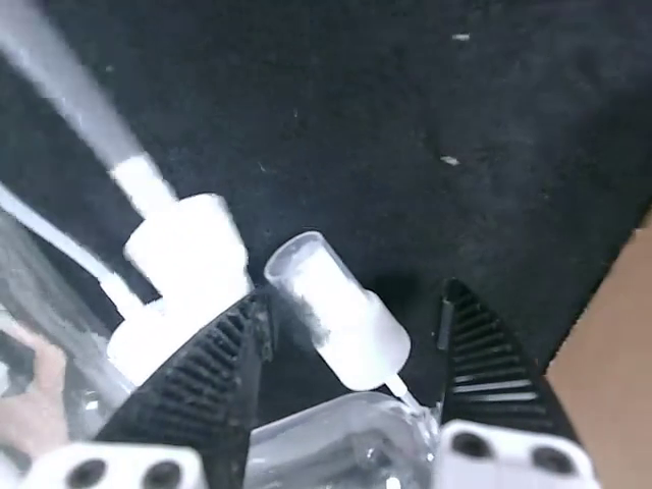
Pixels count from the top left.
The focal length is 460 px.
Input: How far from point [153, 229] is point [38, 335]?
A. 5 cm B. 14 cm C. 24 cm D. 9 cm
Output: A.
Input: Estimate the distance between the camera and point [341, 31].
A. 11 cm B. 5 cm C. 21 cm
Output: A.
Input: Can you tell if point [233, 212] is closer to the camera than point [396, 404]?
A. Yes B. No
Output: A.
Input: camera to point [38, 335] distance pls
A. 67 cm B. 30 cm C. 6 cm D. 14 cm
Output: D.
Input: Depth to point [619, 268], please.
A. 93 cm B. 26 cm C. 49 cm D. 14 cm
Output: D.
Input: Let me know the depth of point [153, 229].
A. 22 cm B. 7 cm C. 13 cm D. 39 cm
Output: C.
Input: Give the depth of point [264, 225] relative to the camera.
A. 13 cm B. 26 cm
Output: A.
Input: what's the real distance point [264, 225] to point [341, 31]
A. 2 cm B. 3 cm C. 5 cm
Output: C.
